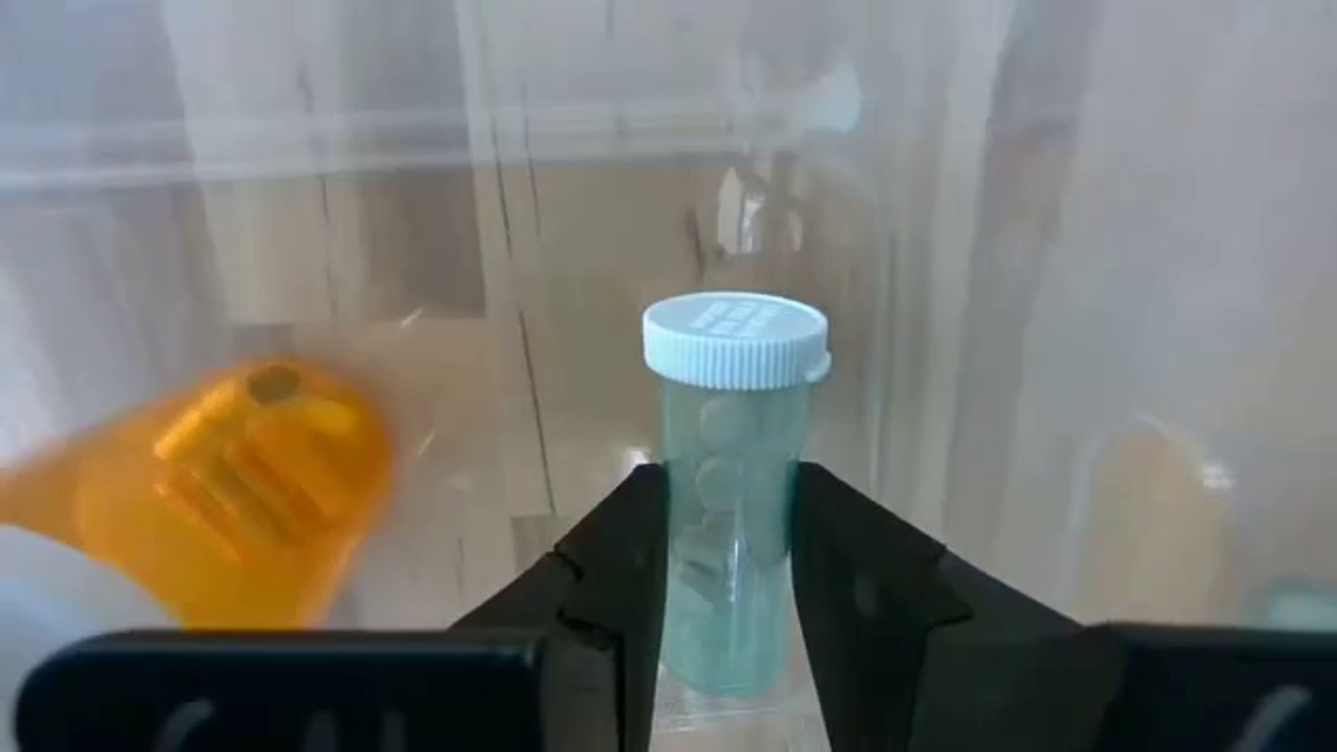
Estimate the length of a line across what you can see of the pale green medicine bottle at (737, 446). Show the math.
Actual size ≈ 6.6 cm
Edge pixels: (737, 293), (737, 696)
Apparent size = 696 − 293 = 403 px
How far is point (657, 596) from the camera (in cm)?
8.7
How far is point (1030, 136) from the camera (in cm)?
12.0
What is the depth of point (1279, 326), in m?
0.136
